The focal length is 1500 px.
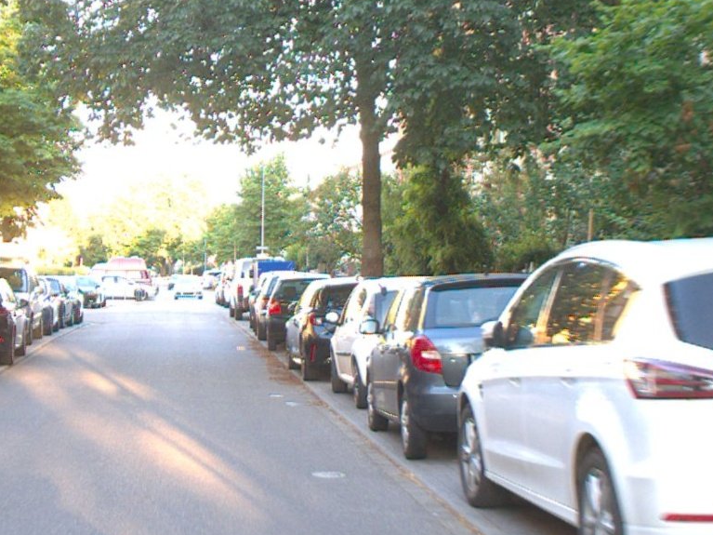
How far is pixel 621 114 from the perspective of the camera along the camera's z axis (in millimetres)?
16760

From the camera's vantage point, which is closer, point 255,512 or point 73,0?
point 255,512

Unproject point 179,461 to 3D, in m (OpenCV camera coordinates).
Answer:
(-1.48, 1.54, 12.52)

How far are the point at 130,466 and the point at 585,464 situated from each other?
209 inches

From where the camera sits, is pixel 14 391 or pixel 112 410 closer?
pixel 112 410

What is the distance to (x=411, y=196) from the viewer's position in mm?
32010

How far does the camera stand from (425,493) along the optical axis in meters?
11.0

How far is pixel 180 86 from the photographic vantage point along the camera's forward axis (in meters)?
23.5

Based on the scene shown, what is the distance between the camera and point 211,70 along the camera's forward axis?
85.8ft

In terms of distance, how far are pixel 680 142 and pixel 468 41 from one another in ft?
24.7

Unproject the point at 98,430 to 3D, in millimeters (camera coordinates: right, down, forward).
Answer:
(-2633, 1585, 15148)

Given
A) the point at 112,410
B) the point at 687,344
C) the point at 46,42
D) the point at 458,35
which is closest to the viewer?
the point at 687,344

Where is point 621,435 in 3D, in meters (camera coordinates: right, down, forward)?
(1.23, 0.75, 7.16)

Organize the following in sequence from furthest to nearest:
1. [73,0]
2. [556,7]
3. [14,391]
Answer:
[556,7] → [73,0] → [14,391]

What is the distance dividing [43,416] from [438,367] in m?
6.20

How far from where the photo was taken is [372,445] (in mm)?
14305

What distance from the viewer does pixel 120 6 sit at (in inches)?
920

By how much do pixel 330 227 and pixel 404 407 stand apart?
40.5m

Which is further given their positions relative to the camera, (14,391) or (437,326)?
(14,391)

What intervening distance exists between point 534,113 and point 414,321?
38.0 feet

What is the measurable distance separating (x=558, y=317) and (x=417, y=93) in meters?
14.2

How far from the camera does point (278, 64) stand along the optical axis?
24.5 meters

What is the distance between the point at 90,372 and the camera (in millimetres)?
24164
